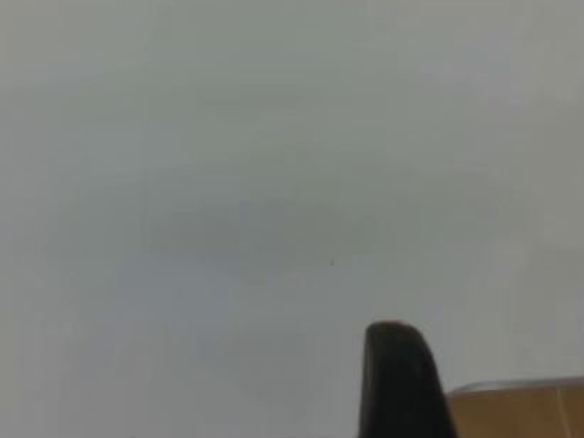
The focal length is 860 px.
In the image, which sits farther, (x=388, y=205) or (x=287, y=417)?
(x=388, y=205)

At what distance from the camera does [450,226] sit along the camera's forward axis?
501 mm

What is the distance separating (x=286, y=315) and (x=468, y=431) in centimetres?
98.8

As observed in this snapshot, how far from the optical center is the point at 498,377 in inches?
18.45

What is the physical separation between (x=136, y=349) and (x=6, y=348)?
71mm

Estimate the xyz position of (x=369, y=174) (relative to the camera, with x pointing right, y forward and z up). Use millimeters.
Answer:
(46, 514, 26)

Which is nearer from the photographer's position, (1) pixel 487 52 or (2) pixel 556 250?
(2) pixel 556 250

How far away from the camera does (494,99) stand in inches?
21.04

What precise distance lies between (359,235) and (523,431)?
0.998 m

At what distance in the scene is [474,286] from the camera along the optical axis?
1.600 ft

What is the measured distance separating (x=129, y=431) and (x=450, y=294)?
0.188 m

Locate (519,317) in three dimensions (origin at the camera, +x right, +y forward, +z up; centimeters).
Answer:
(12.3, 48.1, -5.3)

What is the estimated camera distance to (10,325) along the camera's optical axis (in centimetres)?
47.6

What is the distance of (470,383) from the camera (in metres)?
0.467

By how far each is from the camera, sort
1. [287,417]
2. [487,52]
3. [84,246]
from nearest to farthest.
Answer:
[287,417] → [84,246] → [487,52]

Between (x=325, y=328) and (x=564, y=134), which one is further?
(x=564, y=134)

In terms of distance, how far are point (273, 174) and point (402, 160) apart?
0.077m

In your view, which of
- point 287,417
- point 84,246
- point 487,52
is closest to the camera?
point 287,417

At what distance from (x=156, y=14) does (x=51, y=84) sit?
8.2cm

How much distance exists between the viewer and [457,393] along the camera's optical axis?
0.466 meters

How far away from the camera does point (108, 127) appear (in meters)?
0.524

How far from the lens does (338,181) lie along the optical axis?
1.679 feet

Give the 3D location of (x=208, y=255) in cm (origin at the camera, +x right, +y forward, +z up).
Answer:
(-4.8, 49.3, -2.1)
